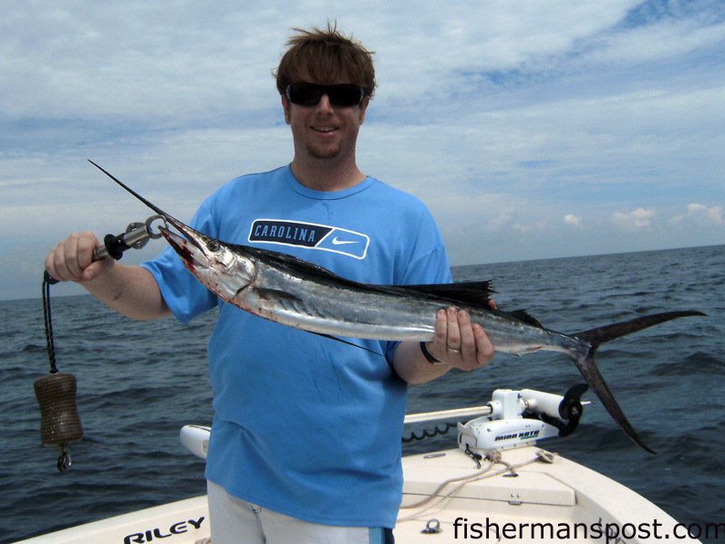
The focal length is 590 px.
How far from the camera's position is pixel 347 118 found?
8.77 feet

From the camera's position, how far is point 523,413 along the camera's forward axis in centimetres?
592

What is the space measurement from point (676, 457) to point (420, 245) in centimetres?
653

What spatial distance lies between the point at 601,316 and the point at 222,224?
1887 cm

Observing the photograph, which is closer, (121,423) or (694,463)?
(694,463)

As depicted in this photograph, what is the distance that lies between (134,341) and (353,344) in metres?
21.3

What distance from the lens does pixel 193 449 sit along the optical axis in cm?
514

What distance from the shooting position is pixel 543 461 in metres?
5.26

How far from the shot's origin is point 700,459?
737cm

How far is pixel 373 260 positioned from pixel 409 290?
223mm

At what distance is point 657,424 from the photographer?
8535 mm

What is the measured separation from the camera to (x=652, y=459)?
7.53 meters

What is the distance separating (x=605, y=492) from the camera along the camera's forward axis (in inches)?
173

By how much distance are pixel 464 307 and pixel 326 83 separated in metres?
1.17

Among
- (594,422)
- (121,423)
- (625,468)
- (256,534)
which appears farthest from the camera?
(121,423)

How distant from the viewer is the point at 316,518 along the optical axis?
7.90 ft

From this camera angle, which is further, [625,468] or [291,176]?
[625,468]

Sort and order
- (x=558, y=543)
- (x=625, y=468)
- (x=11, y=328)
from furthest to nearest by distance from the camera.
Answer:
(x=11, y=328), (x=625, y=468), (x=558, y=543)

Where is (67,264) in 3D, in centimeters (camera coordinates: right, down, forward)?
(-113, -3, 227)

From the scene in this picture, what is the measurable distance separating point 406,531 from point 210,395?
26.2ft

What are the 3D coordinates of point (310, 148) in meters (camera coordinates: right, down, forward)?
(-0.24, -0.56, 2.71)

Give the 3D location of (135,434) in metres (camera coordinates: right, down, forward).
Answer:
(-3.63, 2.60, 9.49)

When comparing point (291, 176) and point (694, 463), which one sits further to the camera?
point (694, 463)
